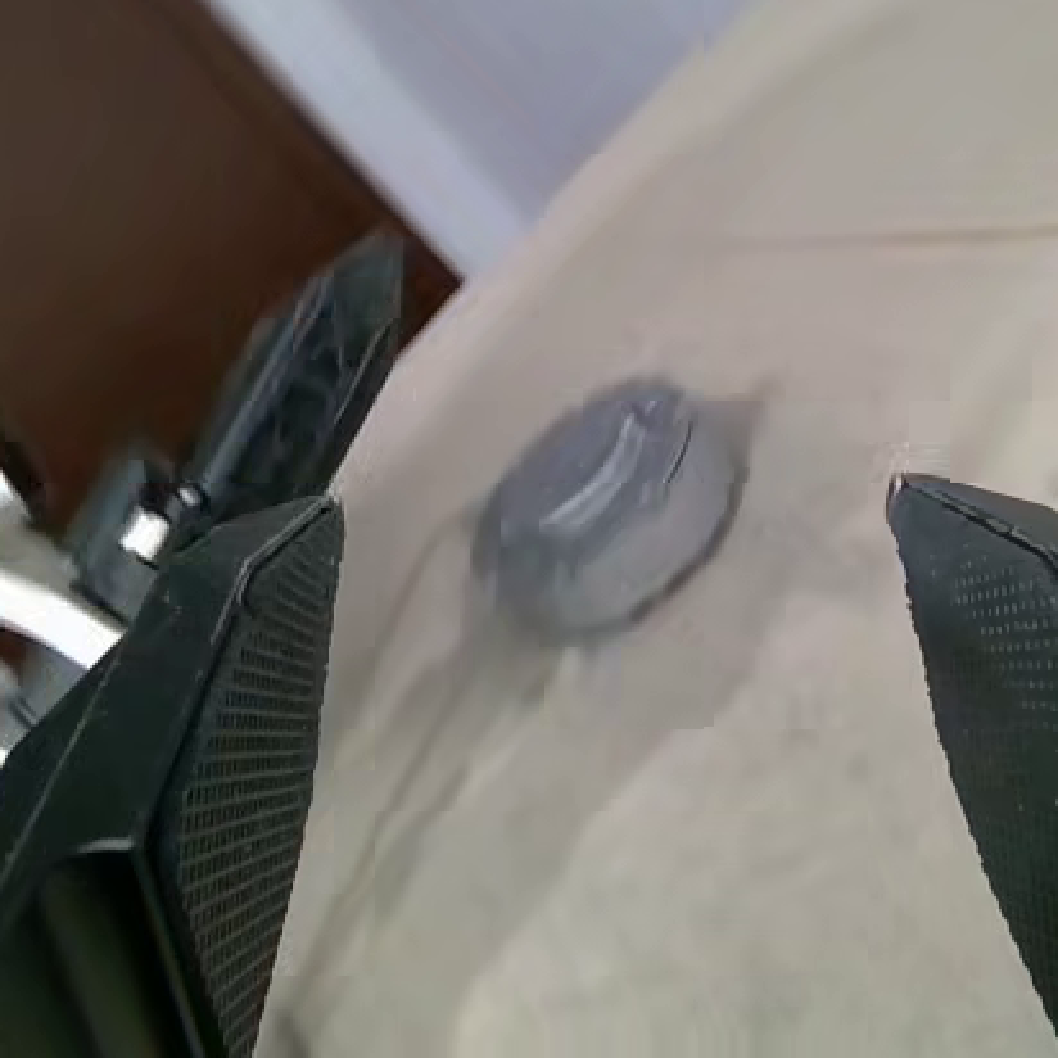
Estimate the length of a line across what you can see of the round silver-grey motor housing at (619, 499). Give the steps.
Real span ≈ 10.7 cm
Endpoints: (504, 615), (715, 404)
Apparent span = √((715 - 504)² + (615 - 404)²) = 298 px
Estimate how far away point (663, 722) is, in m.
0.278
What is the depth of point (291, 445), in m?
0.227
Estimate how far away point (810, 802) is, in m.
0.227
